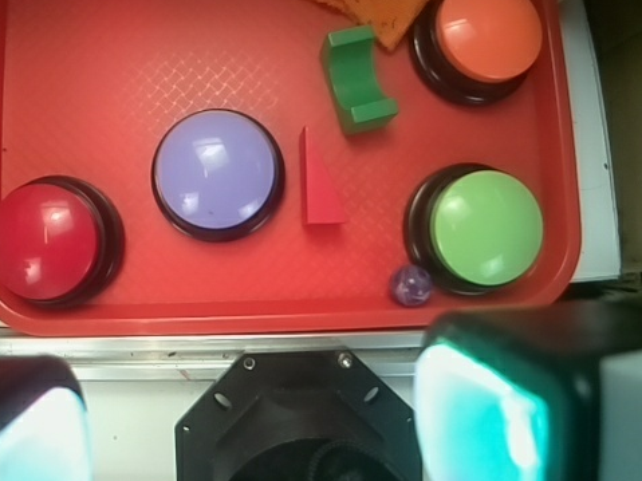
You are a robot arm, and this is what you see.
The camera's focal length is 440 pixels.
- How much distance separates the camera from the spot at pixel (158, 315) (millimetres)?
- 274 millimetres.
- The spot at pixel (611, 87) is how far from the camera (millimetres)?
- 336 millimetres.
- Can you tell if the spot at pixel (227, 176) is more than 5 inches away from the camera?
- Yes.
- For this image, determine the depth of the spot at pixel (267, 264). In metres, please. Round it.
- 0.29 metres.
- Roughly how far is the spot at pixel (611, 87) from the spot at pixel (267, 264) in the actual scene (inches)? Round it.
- 11 inches.
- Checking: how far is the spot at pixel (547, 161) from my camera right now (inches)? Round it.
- 13 inches.
